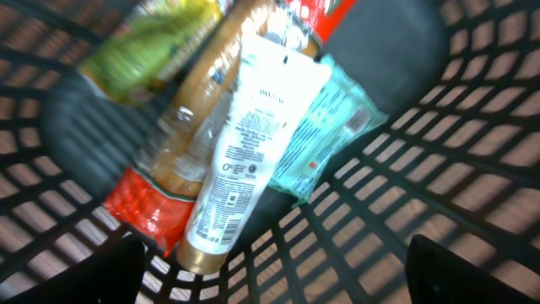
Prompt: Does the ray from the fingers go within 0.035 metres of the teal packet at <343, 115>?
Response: no

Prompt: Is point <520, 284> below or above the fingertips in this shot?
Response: below

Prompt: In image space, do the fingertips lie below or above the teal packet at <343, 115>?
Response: below

